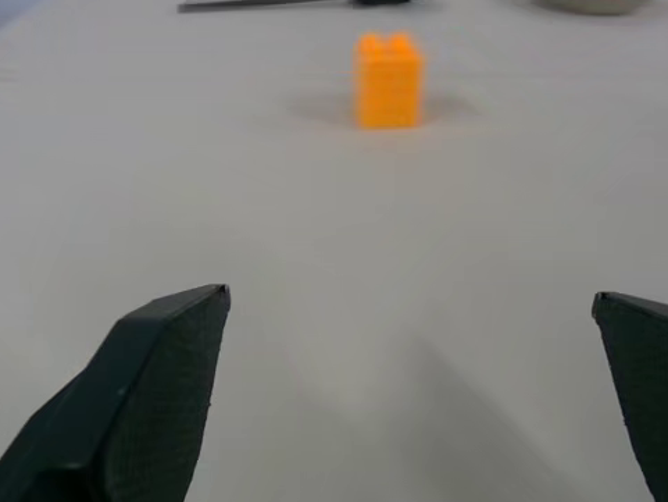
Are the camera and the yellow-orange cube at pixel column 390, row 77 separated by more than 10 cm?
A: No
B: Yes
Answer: B: Yes
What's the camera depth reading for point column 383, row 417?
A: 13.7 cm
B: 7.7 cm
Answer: A: 13.7 cm
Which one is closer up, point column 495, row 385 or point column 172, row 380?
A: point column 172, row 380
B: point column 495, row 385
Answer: A: point column 172, row 380
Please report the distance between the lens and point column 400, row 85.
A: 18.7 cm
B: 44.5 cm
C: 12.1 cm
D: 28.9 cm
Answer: D: 28.9 cm
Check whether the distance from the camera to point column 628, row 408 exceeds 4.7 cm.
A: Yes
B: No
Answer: A: Yes
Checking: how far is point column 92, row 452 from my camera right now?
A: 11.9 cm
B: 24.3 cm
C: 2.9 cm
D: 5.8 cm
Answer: D: 5.8 cm
